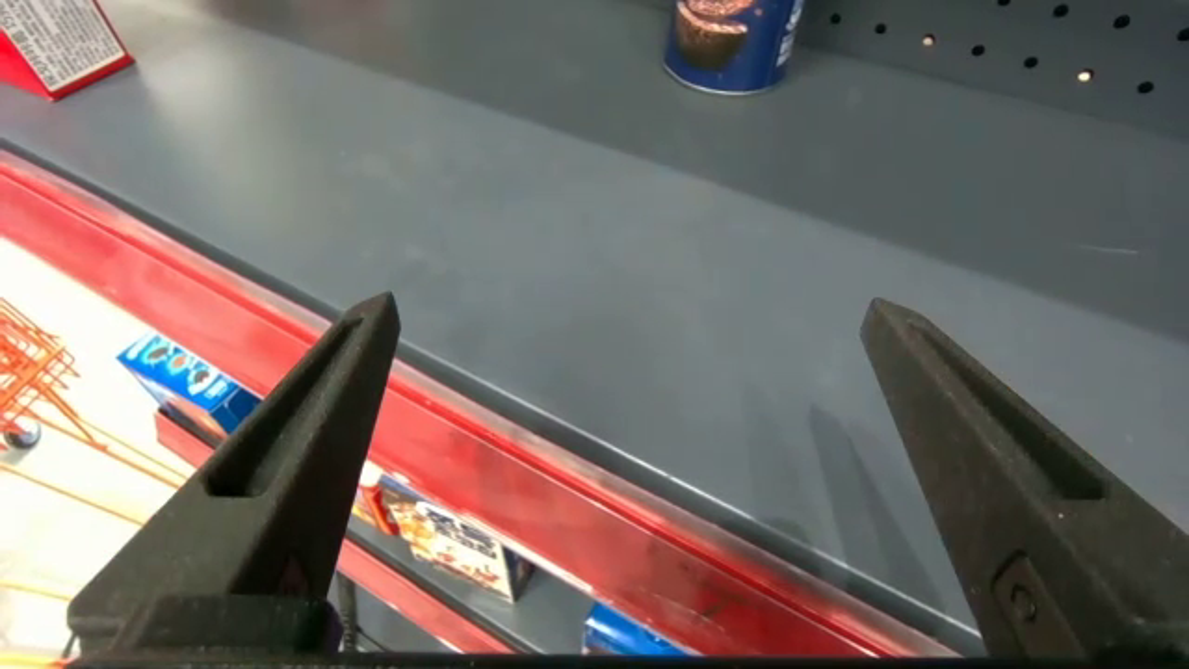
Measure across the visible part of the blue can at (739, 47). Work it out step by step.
Actual size ~ 6.3 cm
Edges: (667, 47), (790, 47)
Size in pixels = 790 - 667 = 123 px
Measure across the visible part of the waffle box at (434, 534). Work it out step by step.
Actual size ~ 13.7 cm
Edges: (383, 505), (523, 586)
Size in pixels = sqrt((523 - 383)**2 + (586 - 505)**2) = 162 px
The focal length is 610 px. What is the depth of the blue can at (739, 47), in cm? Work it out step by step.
Depth = focal length * actual size / size in pixels = 610 * 6.3 / 123 = 31.2 cm
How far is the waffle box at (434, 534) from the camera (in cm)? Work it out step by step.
Depth = focal length * actual size / size in pixels = 610 * 13.7 / 162 = 51.6 cm
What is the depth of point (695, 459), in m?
0.199
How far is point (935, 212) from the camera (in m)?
0.276
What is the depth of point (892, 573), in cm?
17.8
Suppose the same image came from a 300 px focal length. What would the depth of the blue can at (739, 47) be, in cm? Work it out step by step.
Depth = focal length * actual size / size in pixels = 300 * 6.3 / 123 = 15.4 cm
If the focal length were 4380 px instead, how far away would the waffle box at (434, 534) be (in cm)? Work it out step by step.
Depth = focal length * actual size / size in pixels = 4380 * 13.7 / 162 = 370.4 cm
